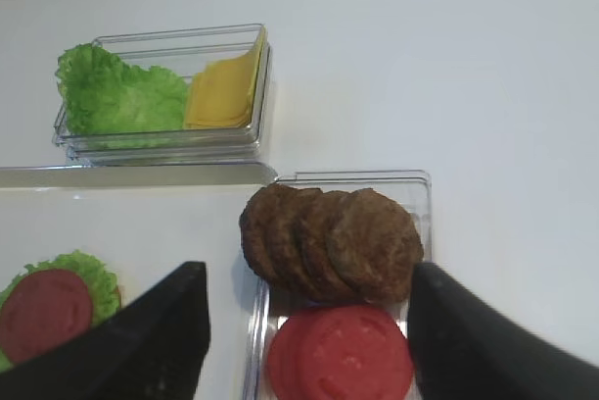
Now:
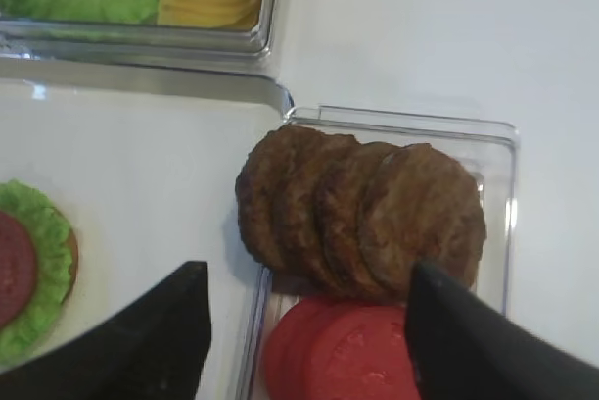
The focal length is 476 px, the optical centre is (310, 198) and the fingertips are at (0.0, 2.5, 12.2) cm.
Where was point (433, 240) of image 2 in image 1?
[381, 253]
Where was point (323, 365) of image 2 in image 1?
[311, 354]
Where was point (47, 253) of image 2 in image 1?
[100, 300]
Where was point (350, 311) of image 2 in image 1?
[328, 311]
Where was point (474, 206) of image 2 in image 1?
[410, 231]
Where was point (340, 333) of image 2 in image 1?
[322, 329]
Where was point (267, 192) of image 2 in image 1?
[261, 223]
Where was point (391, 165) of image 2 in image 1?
[345, 201]
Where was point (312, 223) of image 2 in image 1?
[293, 241]
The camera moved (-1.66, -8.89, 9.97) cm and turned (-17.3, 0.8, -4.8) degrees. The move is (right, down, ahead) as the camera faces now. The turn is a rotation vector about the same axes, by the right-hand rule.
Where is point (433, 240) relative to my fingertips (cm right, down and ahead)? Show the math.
Same point in image 1: (381, 253)
Lens distortion: small
With the camera's turn undone = (381, 253) rotated by (17.3, -0.8, 4.8) degrees = (376, 114)
Parallax in y = 114 - 240 = -126 px
Pixels from centre = 114 - 198 = -84 px
Depth = (focal length * move down - pixels from centre * move ahead) / parallax = (476 * (-8.89) - (-84) * 9.97) / (-126) = (-4231.64 - (-837.48)) / (-126) = -3394.16 / (-126) = 26.9 cm
Right of the camera = (x - centre x) * depth / focal length = (433 - 310) * 26.9 / 476 = 7.0 cm
Down from the camera = (y - centre y) * depth / focal length = (240 - 198) * 26.9 / 476 = 2.4 cm
From the fingertips = (right, down, depth) - fingertips = (7.0, 2.4, 26.9) - (0.0, 2.5, 12.2) = (7.0, -0.1, 14.7) cm
If I closed now, would that point be between the fingertips? no
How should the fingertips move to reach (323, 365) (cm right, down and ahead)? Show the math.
Same point in image 1: (311, 354)
Lens distortion: small
With the camera's turn undone = (311, 354) rotated by (17.3, -0.8, 4.8) degrees = (298, 204)
Parallax in y = 204 - 365 = -161 px
Pixels from centre = 204 - 198 = 6 px
Depth = (focal length * move down - pixels from centre * move ahead) / parallax = (476 * (-8.89) - 6 * 9.97) / (-161) = (-4231.64 - 59.82) / (-161) = -4291.46 / (-161) = 26.7 cm
Right of the camera = (x - centre x) * depth / focal length = (323 - 310) * 26.7 / 476 = 0.7 cm
Down from the camera = (y - centre y) * depth / focal length = (365 - 198) * 26.7 / 476 = 9.4 cm
From the fingertips = (right, down, depth) - fingertips = (0.7, 9.4, 26.7) - (0.0, 2.5, 12.2) = (0.7, 6.9, 14.5) cm
If I closed now, would that point be between the fingertips? no
